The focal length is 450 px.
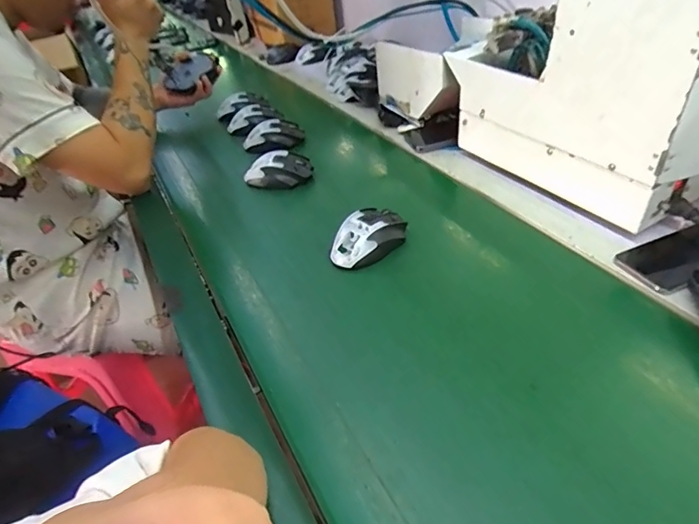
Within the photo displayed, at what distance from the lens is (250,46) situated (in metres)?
1.790

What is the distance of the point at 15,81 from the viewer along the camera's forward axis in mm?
593

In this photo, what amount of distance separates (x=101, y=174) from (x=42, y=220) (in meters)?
0.190

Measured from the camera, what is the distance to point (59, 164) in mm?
682

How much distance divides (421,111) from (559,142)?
0.322m

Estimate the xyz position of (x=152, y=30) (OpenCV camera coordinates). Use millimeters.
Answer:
(-344, -405, 783)

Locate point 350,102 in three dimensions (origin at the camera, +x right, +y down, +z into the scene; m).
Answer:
(0.002, -0.367, 1.032)

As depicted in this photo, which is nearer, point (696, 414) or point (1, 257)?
point (696, 414)

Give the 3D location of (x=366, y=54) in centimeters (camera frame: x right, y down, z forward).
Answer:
(4.1, -51.0, 110.1)

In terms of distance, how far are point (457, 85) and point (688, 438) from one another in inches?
22.41

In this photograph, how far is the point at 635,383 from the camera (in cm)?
41.2

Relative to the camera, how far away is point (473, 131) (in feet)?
2.402

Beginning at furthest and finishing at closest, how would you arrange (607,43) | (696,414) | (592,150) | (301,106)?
1. (301,106)
2. (592,150)
3. (607,43)
4. (696,414)

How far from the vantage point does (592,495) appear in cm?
33.7

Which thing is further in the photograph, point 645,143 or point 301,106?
point 301,106

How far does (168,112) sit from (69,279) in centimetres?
48.8

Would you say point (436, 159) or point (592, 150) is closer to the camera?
point (592, 150)

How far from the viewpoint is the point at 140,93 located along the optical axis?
75.6 centimetres

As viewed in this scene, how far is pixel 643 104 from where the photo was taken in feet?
1.571

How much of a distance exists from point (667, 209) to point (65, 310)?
0.970 metres

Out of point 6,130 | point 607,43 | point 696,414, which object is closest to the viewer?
point 696,414

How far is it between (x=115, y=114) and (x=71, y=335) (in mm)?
429

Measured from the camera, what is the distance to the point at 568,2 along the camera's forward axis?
19.73 inches
